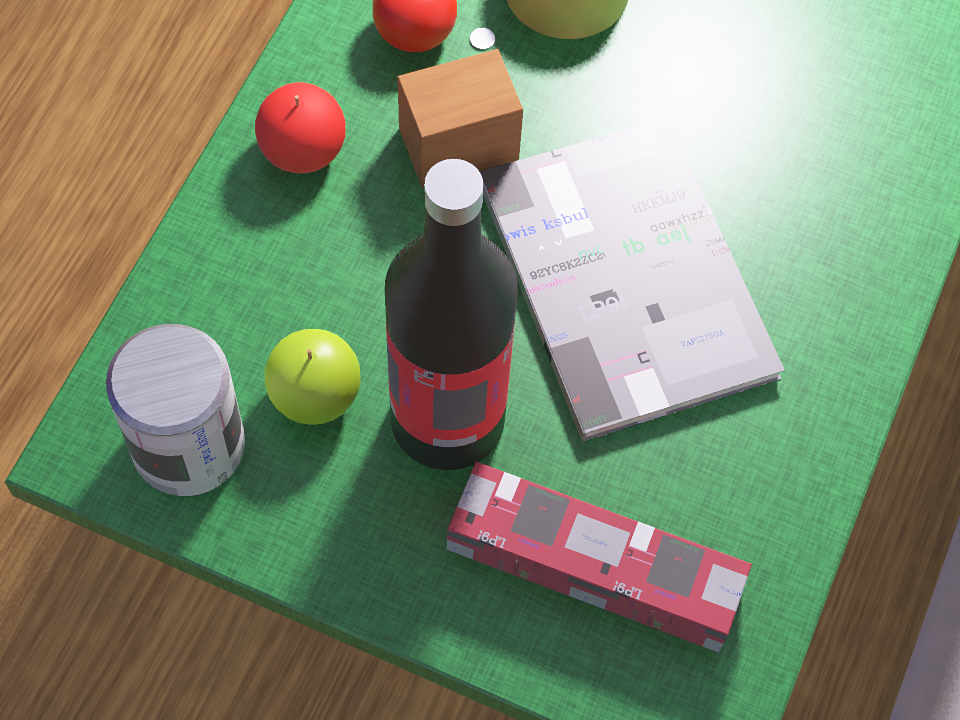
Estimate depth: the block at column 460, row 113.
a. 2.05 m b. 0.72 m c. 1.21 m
c. 1.21 m

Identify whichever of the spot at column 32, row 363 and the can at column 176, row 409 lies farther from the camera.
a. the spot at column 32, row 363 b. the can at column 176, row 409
a. the spot at column 32, row 363

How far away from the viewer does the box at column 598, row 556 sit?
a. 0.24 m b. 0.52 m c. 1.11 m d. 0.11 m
c. 1.11 m

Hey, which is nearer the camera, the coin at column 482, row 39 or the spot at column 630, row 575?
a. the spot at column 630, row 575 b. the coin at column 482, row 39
a. the spot at column 630, row 575

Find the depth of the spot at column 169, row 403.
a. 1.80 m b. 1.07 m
b. 1.07 m

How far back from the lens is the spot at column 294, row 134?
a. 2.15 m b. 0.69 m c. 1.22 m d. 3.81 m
c. 1.22 m

